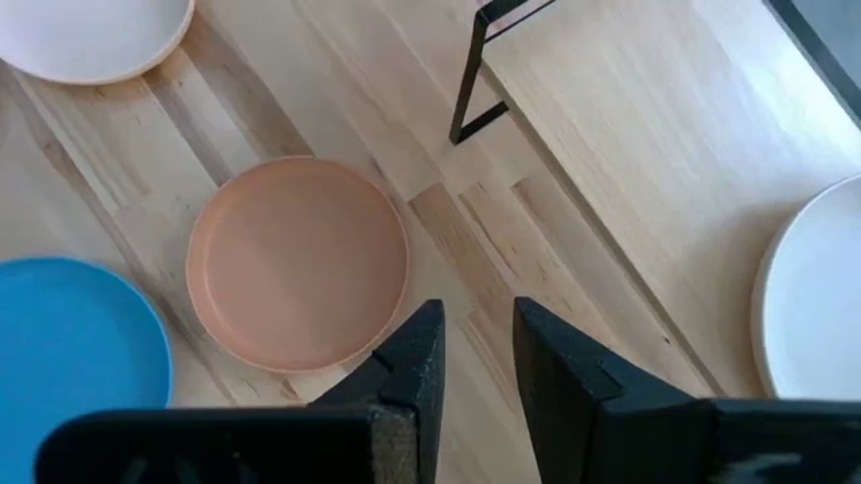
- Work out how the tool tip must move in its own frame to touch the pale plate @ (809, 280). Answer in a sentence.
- The TCP reaches the pale plate @ (809, 280) after a tool-frame translation of 23.1 cm right, 6.7 cm down and 16.1 cm forward.
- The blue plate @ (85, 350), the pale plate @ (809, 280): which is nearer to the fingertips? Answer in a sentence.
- Looking at the blue plate @ (85, 350) and the pale plate @ (809, 280), the one closer to the robot's fingers is the pale plate.
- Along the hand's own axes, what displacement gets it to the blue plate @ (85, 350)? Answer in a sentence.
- In gripper coordinates, the offset from the fingertips to the blue plate @ (85, 350) is 30.3 cm left, 15.3 cm down and 20.6 cm forward.
